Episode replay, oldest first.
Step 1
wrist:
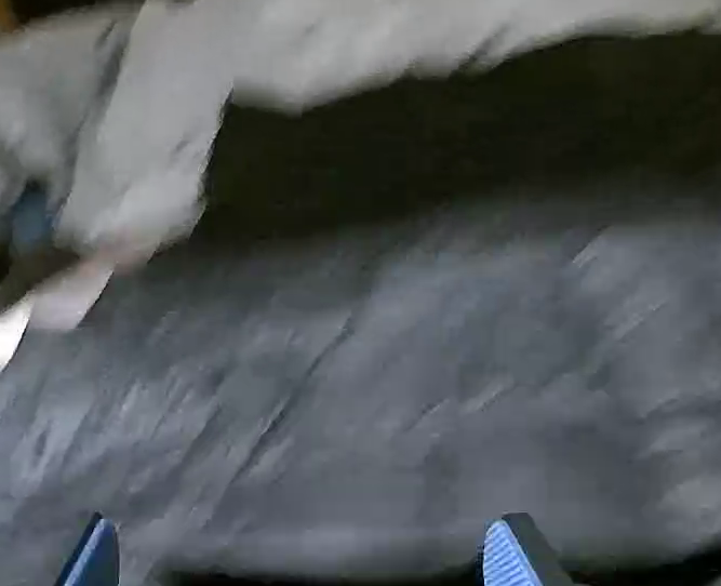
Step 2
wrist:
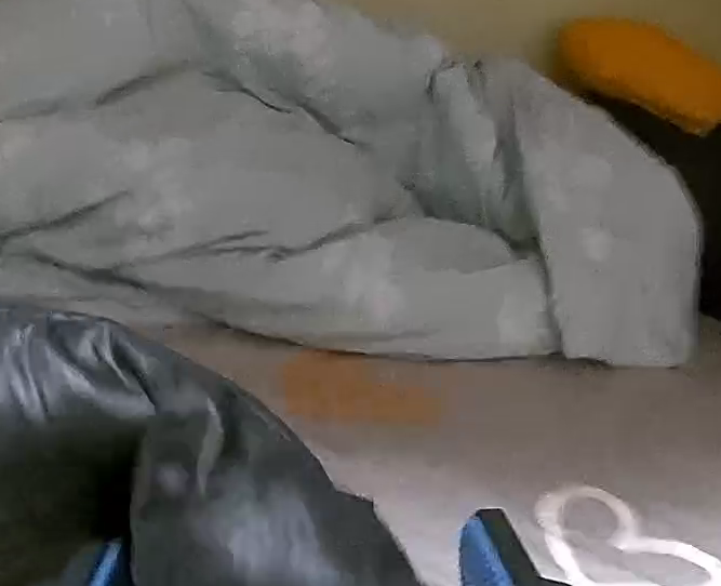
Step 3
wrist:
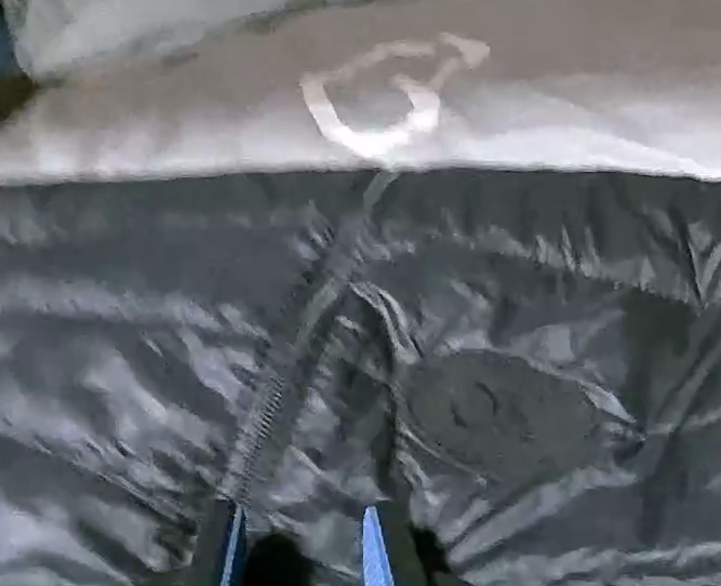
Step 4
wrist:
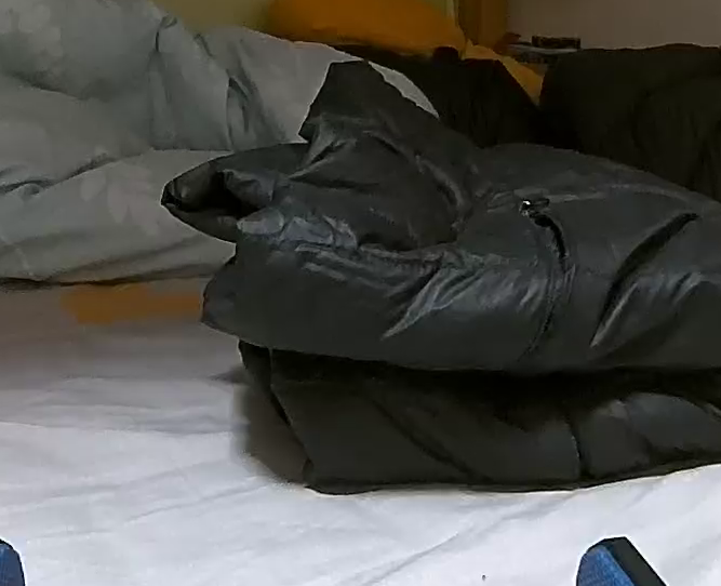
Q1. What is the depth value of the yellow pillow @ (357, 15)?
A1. 99.2 cm.

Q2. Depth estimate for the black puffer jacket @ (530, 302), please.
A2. 22.8 cm.

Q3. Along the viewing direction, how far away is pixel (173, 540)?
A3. 23.7 cm.

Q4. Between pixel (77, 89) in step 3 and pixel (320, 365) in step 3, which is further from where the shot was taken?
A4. Pixel (77, 89) in step 3.

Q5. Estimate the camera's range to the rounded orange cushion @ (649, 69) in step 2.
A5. 88.6 cm.

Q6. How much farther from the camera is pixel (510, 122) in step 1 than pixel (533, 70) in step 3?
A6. 19.3 cm.

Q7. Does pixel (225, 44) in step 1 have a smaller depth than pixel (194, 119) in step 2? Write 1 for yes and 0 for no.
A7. 0

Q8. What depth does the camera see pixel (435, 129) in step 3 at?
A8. 32.3 cm.

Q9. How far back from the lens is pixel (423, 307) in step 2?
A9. 56.2 cm.

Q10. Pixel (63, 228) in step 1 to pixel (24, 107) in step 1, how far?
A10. 17.9 cm.

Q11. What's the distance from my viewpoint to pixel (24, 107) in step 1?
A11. 73.6 cm.

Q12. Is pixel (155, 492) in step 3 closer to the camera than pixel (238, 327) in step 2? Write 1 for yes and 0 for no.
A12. 1

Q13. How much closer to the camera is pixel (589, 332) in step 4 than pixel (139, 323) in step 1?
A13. 13.6 cm.

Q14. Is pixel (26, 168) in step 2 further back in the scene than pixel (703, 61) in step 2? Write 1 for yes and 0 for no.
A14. 0

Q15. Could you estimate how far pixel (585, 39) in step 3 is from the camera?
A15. 35.4 cm.

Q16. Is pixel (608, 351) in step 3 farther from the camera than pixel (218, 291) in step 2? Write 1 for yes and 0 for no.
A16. 0

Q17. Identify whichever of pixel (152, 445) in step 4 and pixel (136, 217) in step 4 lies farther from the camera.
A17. Pixel (136, 217) in step 4.

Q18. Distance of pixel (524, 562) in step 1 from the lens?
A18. 9.8 cm.

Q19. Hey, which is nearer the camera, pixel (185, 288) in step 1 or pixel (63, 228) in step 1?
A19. Pixel (185, 288) in step 1.

